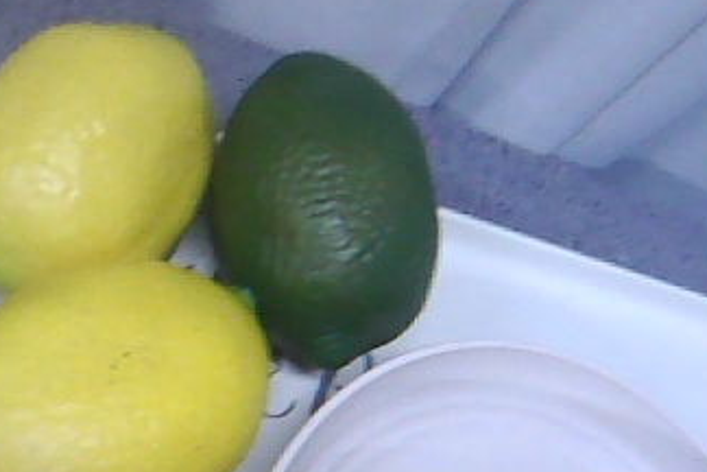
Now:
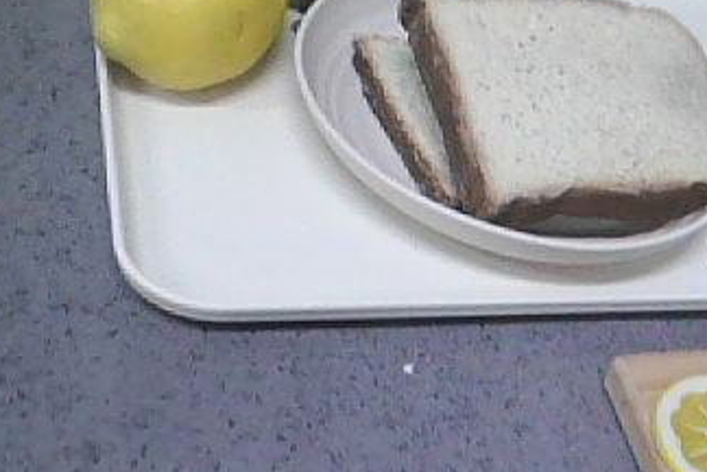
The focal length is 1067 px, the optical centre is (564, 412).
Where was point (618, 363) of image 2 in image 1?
out of view
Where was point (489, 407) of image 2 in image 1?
out of view
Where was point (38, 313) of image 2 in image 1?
out of view
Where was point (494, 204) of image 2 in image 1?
out of view
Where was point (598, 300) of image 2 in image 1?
out of view
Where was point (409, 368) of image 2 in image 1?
out of view
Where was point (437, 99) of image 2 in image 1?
out of view
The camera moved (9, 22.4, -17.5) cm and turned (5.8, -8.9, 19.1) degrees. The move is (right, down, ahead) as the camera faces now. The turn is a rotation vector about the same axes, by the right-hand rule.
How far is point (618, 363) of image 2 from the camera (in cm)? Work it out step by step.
In image 1: out of view, so can't triangulate
Depth ≈ 39.8 cm
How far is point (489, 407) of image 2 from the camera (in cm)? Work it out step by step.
In image 1: out of view, so can't triangulate
Depth ≈ 38.7 cm
